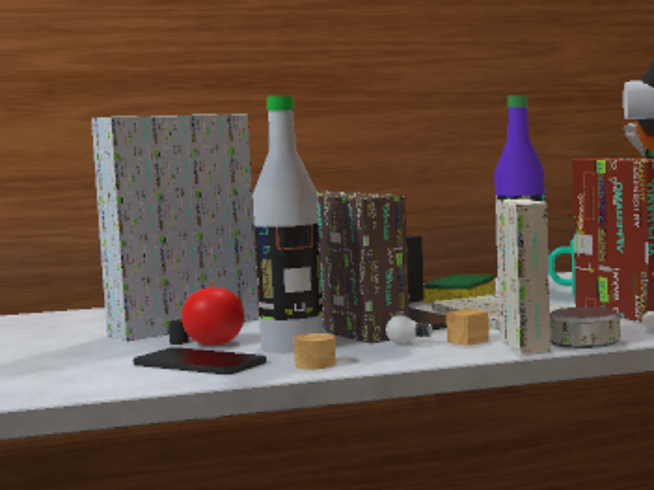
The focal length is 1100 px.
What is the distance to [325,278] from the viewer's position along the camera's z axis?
140.9 cm

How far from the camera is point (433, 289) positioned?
5.241 ft

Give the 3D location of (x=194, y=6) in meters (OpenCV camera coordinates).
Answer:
(-0.220, -0.399, 1.869)

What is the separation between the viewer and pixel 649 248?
1346 mm

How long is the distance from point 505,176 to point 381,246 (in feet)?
1.289

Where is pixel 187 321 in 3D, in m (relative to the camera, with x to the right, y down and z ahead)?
(-0.169, 0.093, 1.355)

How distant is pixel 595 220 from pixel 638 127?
39.9cm

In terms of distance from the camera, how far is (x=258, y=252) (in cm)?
130.9

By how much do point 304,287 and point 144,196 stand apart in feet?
0.893

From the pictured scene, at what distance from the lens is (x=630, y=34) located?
6.625ft

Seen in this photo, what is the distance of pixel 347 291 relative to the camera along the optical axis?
1.363m

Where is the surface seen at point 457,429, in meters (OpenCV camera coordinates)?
(0.242, 0.344, 2.027)

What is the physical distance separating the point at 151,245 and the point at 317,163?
551mm

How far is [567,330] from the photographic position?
1.238 meters

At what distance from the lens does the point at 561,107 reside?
200.7 cm

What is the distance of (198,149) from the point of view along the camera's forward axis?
147.5 centimetres
